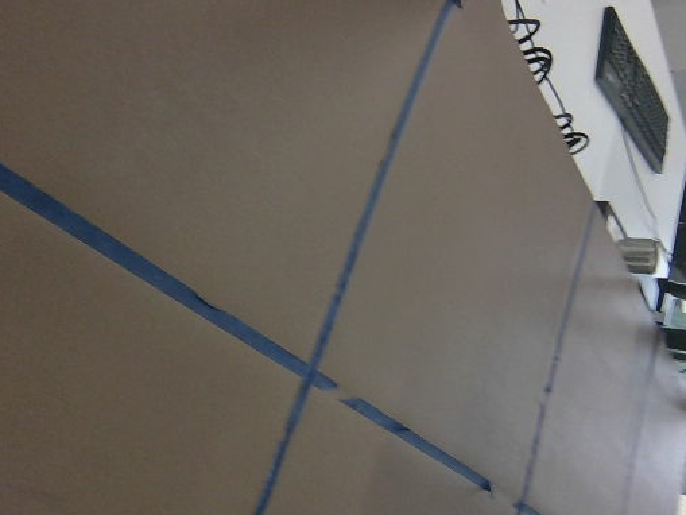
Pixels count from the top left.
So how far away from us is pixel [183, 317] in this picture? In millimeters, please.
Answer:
360 millimeters
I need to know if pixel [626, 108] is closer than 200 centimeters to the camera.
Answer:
yes
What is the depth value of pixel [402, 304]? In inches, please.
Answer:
21.2 inches
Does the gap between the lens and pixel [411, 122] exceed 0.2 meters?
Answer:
yes
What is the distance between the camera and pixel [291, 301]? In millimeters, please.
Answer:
430 millimeters
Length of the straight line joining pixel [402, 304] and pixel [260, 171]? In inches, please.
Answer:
7.8 inches
